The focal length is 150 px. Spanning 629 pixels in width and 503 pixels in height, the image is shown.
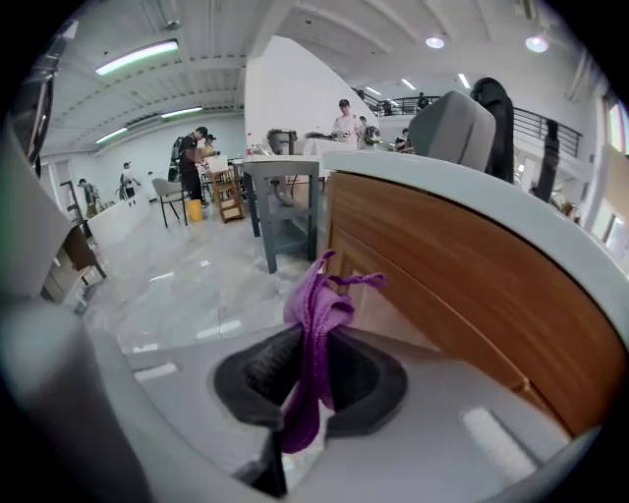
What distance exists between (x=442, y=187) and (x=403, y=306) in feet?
0.463

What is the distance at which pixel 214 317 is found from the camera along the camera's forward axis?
769mm

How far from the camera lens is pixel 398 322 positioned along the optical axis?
0.177 metres

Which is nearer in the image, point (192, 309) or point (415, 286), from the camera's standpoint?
point (415, 286)

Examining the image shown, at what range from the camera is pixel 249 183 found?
129.6 cm

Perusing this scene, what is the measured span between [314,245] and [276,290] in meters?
0.471

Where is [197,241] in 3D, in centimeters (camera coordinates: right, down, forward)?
(-139.4, -11.2, 150.2)

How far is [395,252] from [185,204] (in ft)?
9.007

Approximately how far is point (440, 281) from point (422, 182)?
0.097m

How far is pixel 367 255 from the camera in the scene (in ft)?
0.649

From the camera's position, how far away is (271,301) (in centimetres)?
91.2

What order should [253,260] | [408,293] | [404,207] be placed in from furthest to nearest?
[253,260], [408,293], [404,207]

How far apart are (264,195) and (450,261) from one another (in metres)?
0.893

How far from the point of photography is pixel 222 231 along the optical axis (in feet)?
5.584

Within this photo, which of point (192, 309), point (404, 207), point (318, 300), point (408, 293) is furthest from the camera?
point (192, 309)

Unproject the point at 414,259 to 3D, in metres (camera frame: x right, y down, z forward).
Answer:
(0.106, 0.010, 0.141)

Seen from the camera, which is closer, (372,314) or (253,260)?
(372,314)

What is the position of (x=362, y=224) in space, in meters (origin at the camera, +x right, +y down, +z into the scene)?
(0.063, -0.034, 0.188)

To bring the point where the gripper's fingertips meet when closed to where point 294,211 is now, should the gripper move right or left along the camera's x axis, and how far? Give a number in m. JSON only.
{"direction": "left", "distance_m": 0.129}

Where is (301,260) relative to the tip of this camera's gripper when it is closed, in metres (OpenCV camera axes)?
(-0.105, 0.034, 1.153)

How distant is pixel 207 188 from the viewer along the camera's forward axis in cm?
290.2

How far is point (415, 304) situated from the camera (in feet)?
0.493

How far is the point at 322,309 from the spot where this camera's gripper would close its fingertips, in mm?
17

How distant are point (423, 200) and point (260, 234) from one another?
66.42 inches

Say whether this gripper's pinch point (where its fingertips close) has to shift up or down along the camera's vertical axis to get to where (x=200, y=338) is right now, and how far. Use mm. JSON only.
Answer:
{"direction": "down", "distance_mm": 444}

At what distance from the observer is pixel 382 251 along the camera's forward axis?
0.572ft

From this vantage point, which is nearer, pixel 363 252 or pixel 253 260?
pixel 363 252
